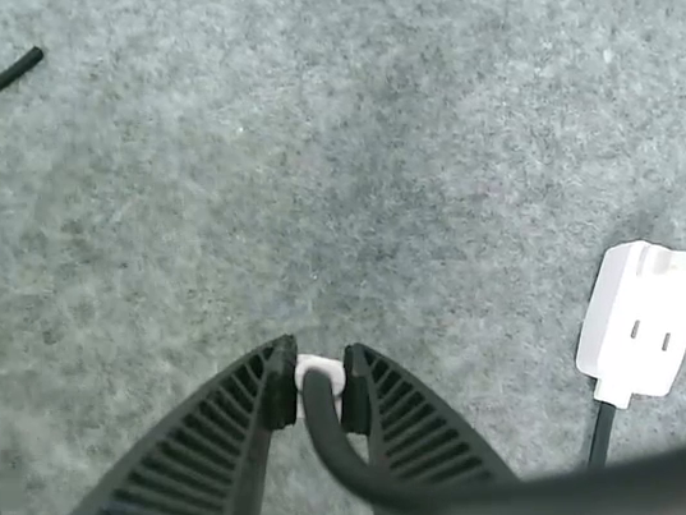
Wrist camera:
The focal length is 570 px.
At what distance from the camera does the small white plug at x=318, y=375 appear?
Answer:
12.5cm
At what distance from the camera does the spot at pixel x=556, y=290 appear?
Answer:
21.5cm
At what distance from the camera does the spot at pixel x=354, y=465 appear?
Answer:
9.6cm
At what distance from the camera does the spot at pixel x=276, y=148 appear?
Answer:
21.2cm
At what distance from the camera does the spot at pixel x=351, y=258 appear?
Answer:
20.8cm
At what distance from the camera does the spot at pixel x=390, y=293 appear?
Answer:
20.7cm
